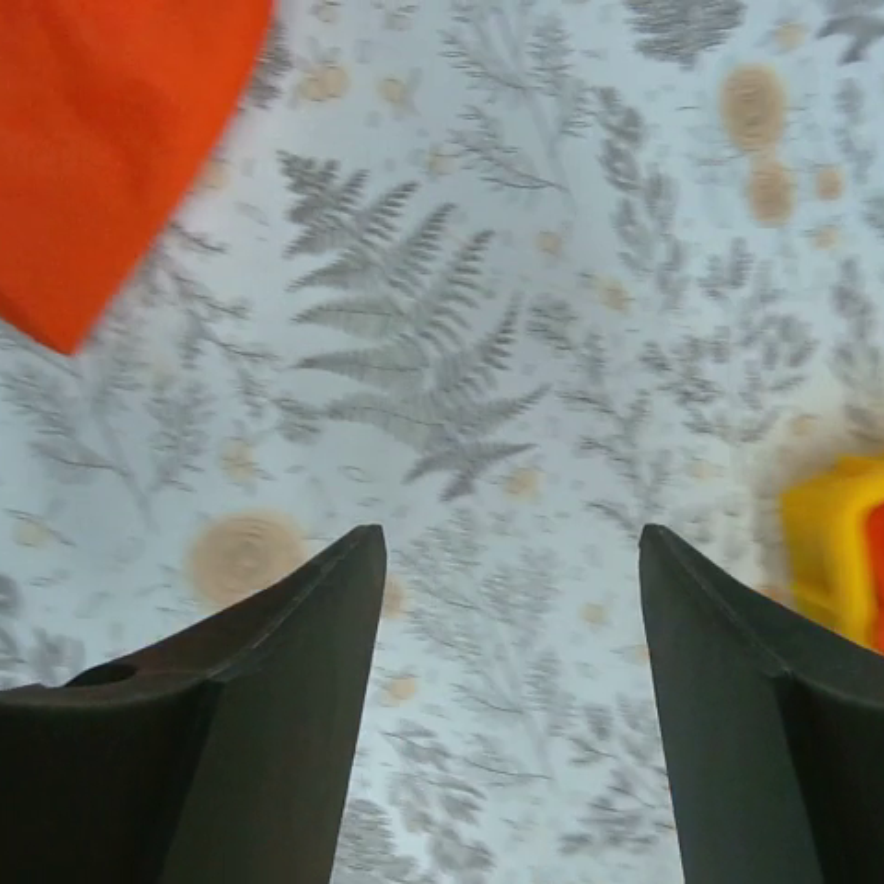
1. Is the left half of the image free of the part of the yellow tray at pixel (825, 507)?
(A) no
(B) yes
(B)
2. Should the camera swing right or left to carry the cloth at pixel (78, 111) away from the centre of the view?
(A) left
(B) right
(B)
